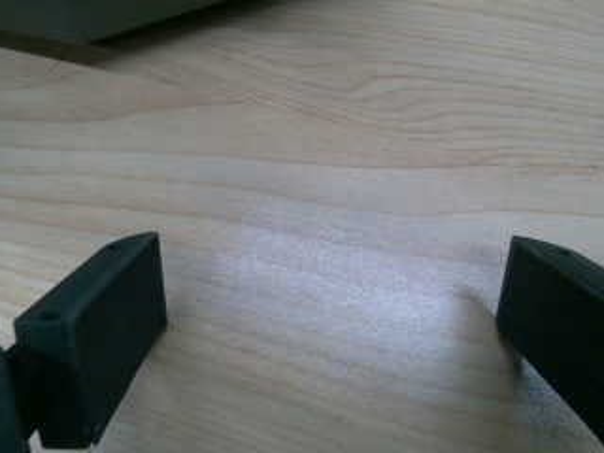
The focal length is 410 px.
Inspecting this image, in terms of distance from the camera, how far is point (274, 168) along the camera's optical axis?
0.277ft

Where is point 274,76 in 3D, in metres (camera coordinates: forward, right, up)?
(0.098, -0.007, 0.036)

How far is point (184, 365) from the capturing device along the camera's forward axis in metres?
0.065

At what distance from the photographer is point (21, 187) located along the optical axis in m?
0.080

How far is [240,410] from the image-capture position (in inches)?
2.46

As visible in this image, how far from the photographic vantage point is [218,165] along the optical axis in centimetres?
8.5

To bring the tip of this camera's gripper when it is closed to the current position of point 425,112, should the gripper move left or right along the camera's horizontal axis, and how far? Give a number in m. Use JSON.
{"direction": "right", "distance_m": 0.022}

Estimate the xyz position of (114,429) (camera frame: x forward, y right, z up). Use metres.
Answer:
(0.060, -0.028, -0.030)

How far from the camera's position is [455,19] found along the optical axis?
11.1cm

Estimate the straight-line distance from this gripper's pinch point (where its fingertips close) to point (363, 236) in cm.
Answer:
3.6

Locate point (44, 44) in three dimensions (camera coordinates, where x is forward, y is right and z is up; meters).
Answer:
(0.100, -0.064, 0.045)

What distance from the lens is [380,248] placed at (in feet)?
0.252

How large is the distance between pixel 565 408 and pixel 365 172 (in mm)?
53

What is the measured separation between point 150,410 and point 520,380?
59 mm

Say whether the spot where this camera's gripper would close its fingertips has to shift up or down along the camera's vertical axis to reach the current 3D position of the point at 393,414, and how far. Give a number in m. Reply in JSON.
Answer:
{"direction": "down", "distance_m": 0.020}

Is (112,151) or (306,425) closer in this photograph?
(306,425)

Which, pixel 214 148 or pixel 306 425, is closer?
pixel 306 425

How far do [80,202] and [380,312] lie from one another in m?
0.061

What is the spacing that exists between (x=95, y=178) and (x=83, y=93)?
0.025 meters

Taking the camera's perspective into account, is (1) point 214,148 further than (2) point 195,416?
Yes

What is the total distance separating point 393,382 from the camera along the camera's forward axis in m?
0.065

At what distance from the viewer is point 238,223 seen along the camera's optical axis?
78 mm

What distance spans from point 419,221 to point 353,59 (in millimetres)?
47

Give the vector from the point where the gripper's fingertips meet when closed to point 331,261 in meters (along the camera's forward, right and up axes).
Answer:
(-0.037, -0.001, 0.002)

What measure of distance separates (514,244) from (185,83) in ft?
0.253
